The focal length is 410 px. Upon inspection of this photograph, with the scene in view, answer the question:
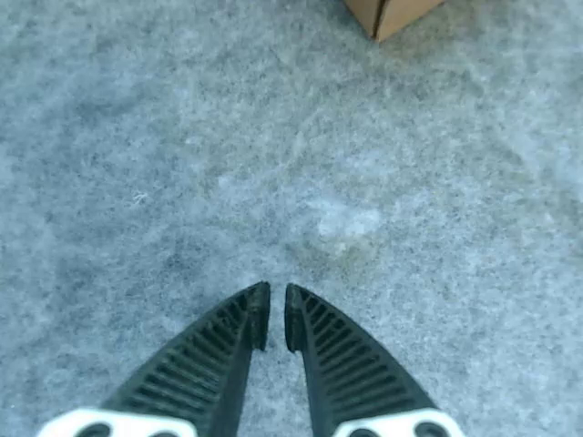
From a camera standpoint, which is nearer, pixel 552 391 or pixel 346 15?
pixel 552 391

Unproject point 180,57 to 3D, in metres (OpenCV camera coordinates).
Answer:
(-0.045, -0.060, 0.154)

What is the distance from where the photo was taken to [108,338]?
14.2 centimetres

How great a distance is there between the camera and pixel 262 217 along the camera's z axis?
5.68 inches

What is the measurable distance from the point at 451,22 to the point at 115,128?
0.422 ft

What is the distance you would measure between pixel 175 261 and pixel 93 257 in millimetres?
30

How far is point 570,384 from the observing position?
131mm

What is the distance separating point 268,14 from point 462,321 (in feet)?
0.426

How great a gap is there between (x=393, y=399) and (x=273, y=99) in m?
0.108

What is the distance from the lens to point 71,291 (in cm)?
14.5

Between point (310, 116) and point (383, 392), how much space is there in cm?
9.8

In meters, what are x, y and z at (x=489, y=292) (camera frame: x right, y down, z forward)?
(0.062, 0.024, 0.136)

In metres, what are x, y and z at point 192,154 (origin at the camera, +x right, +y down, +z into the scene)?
(-0.040, -0.023, 0.149)

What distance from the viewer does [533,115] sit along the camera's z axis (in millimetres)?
142

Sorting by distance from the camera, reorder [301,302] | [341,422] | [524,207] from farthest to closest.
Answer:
[524,207], [301,302], [341,422]

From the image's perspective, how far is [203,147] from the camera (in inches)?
5.87

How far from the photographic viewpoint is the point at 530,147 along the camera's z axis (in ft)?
0.462

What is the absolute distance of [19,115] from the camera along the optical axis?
0.509 feet

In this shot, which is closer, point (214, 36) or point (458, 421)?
point (458, 421)

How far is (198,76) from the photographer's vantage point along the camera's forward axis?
15.3cm

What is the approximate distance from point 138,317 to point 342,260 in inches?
2.86

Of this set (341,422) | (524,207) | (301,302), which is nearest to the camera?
(341,422)
